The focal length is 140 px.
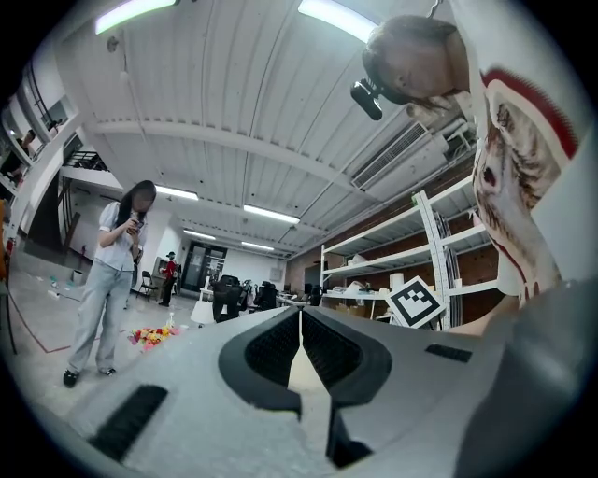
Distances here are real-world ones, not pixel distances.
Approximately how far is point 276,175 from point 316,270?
2.41 meters

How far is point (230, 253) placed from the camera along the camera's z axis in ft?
17.90

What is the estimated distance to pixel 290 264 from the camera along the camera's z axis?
20.851 ft

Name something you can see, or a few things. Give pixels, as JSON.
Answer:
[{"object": "chest", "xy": [116, 240]}]

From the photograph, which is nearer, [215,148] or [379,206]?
[215,148]

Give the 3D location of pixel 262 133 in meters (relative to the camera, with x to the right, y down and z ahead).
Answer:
(-0.532, -1.493, 1.698)

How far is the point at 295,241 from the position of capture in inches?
225.38

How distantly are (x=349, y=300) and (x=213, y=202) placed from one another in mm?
4069

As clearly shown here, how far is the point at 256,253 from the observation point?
5.98 meters

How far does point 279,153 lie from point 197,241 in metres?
5.25

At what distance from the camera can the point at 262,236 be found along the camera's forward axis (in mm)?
5567

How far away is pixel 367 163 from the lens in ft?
6.46

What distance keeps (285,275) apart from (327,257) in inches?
114.23

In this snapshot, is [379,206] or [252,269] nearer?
[379,206]

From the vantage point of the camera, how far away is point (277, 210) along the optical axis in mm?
3615

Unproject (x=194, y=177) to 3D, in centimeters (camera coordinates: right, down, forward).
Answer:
(-226.6, -130.1, 250.5)

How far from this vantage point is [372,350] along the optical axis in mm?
71

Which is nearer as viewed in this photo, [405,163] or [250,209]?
[405,163]
